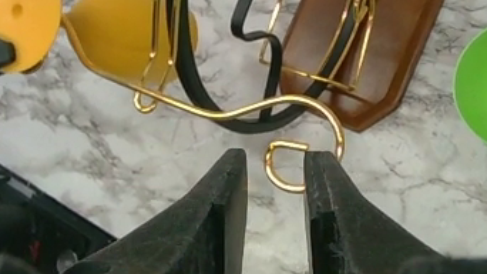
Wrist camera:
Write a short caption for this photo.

A gripper reaches toward a curled golden wire on a marbled surface.

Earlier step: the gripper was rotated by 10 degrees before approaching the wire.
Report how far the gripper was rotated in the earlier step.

10 degrees

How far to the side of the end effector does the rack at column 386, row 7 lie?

right by 9.3 cm

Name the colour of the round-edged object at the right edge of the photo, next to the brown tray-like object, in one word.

Green

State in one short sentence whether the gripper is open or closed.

The gripper is open.

